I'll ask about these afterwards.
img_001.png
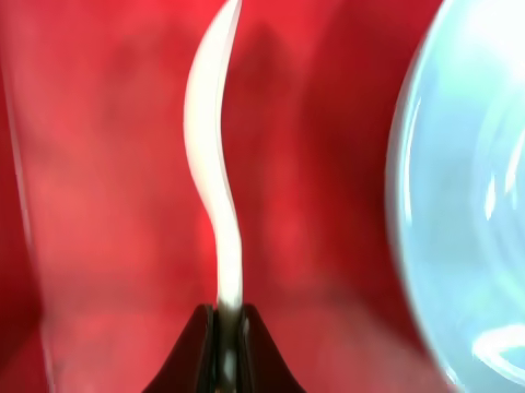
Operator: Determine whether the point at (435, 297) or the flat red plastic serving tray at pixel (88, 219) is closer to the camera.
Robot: flat red plastic serving tray at pixel (88, 219)
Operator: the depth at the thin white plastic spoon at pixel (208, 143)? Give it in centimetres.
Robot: 9.9
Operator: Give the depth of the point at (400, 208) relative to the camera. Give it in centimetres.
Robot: 11.2
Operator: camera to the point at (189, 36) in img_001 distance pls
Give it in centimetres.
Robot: 9.8
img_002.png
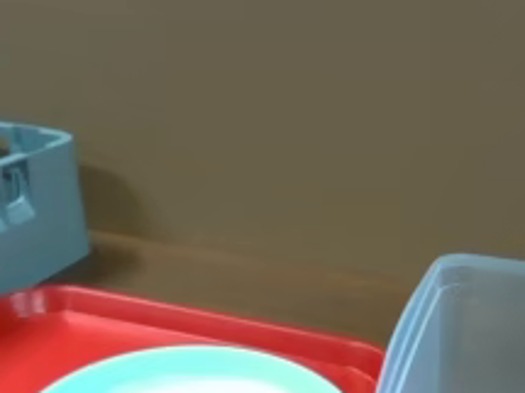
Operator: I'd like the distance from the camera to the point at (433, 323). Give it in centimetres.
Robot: 36.6
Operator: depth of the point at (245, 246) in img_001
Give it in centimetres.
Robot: 10.8
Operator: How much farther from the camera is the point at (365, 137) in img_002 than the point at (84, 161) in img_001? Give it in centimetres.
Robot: 51.5
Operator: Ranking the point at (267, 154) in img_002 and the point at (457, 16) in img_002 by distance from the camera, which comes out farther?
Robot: point at (267, 154) in img_002
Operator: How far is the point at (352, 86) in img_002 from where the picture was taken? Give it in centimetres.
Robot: 60.3
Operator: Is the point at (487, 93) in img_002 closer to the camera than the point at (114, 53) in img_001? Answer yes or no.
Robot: no
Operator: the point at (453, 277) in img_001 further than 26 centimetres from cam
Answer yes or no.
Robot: no
